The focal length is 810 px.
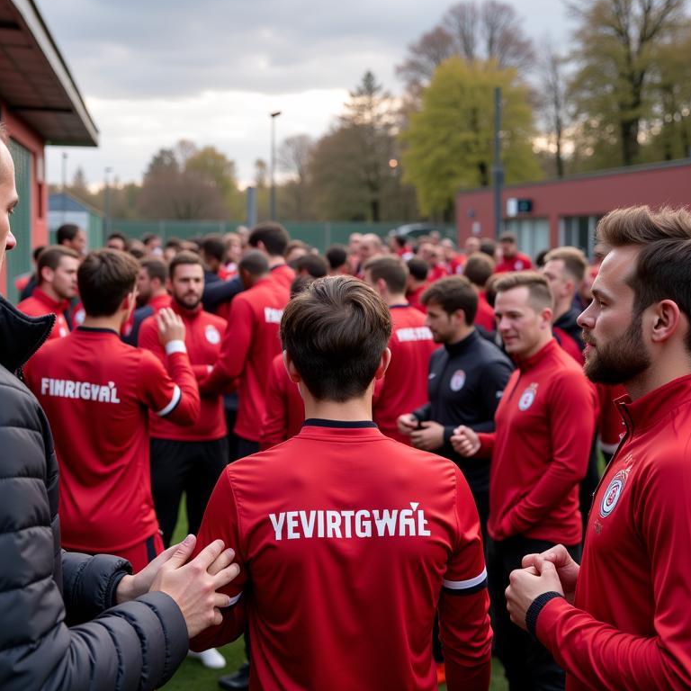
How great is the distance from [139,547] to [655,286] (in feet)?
9.56

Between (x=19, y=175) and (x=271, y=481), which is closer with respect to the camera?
(x=271, y=481)

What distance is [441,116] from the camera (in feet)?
163

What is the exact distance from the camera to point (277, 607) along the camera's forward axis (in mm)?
2116

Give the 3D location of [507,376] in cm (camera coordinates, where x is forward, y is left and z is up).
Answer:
(496, -98, -19)

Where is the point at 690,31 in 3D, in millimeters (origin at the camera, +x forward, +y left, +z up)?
(40033, -17151, 15643)

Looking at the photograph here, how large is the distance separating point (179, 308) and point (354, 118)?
202ft

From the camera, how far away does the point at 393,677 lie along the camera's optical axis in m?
2.13

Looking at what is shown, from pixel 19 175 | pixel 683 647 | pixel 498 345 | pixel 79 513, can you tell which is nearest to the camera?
pixel 683 647

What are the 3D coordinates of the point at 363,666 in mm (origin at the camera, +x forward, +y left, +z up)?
(2113, -47, -824)

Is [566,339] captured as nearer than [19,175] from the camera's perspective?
Yes

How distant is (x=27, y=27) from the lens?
6172 millimetres

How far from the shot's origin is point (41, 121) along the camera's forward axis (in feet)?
40.9

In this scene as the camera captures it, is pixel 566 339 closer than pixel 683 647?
No

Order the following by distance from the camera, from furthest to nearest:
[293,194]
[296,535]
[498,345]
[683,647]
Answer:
1. [293,194]
2. [498,345]
3. [296,535]
4. [683,647]

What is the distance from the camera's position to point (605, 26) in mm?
41559

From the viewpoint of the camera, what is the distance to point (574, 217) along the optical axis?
37274 millimetres

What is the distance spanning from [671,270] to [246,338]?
400 centimetres

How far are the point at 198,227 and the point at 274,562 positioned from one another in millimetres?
46741

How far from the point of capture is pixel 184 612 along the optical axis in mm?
1827

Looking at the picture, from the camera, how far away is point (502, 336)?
426 cm

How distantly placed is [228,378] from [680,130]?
41.2m

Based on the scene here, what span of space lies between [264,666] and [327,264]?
665 centimetres
